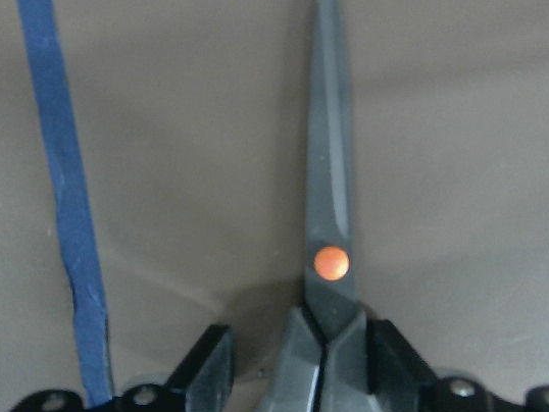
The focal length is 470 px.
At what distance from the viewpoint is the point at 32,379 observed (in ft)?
0.481

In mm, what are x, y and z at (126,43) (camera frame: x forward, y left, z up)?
(140, 44, 48)

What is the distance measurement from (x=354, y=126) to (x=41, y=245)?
10.3 centimetres

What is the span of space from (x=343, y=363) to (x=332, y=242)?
38 millimetres

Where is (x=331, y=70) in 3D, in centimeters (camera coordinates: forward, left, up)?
(14.3, -1.7, 4.1)

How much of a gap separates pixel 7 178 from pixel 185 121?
0.056m

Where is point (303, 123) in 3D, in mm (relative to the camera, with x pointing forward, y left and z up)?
(145, -9, 25)

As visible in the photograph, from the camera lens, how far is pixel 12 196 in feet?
0.463

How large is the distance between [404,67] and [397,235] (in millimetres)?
52

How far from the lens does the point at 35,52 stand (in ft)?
0.454

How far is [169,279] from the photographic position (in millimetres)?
146

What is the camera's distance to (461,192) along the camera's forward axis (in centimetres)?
15.0

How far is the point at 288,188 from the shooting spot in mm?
146

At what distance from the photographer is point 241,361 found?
15.0 centimetres

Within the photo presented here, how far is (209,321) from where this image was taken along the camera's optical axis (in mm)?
148

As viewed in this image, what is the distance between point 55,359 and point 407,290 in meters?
0.113

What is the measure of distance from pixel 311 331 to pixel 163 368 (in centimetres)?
4.8

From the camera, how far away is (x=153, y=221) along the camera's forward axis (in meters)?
0.144
